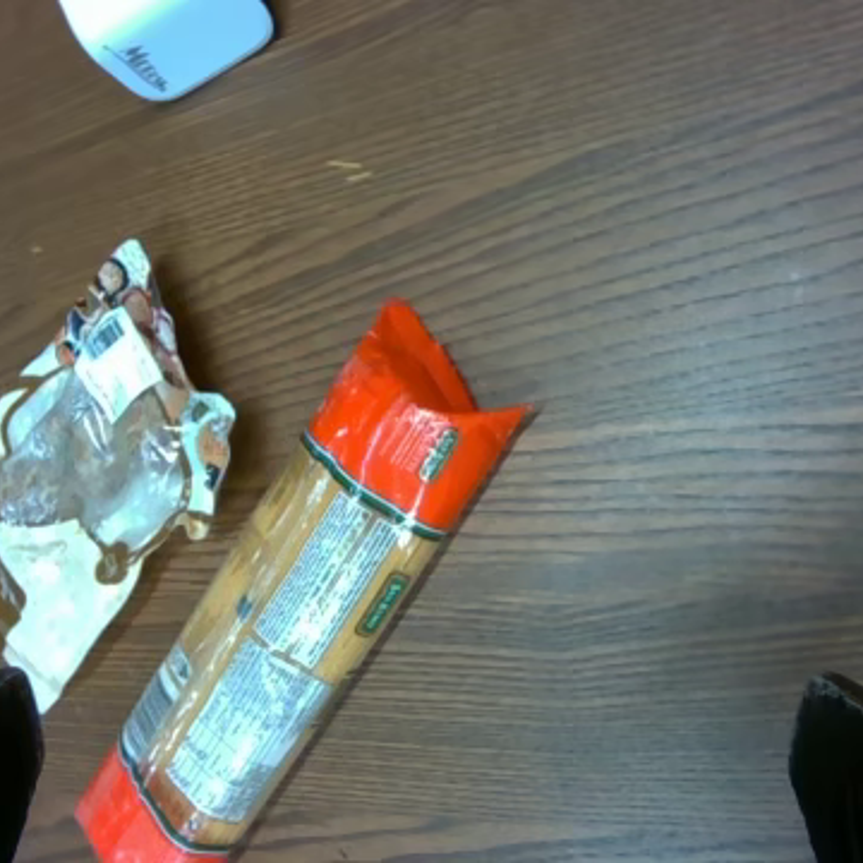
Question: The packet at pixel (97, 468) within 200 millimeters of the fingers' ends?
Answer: No.

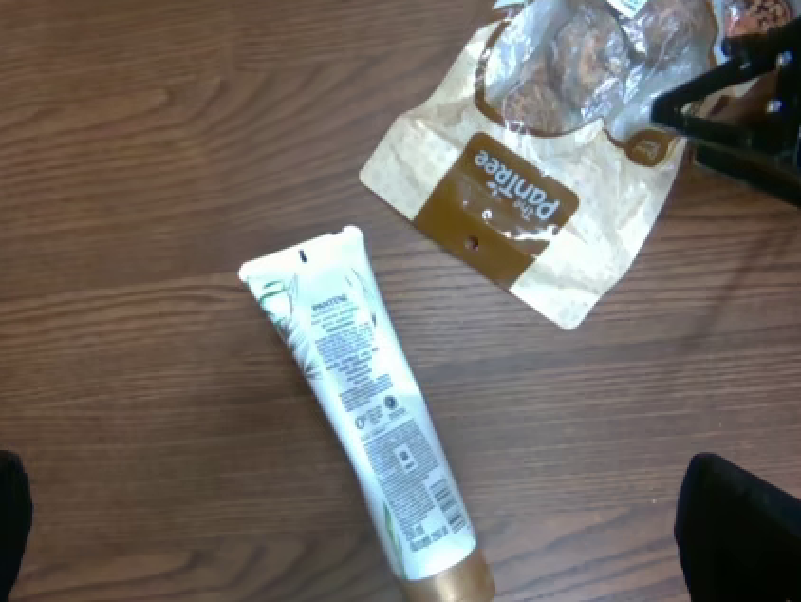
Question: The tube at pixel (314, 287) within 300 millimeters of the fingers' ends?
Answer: Yes.

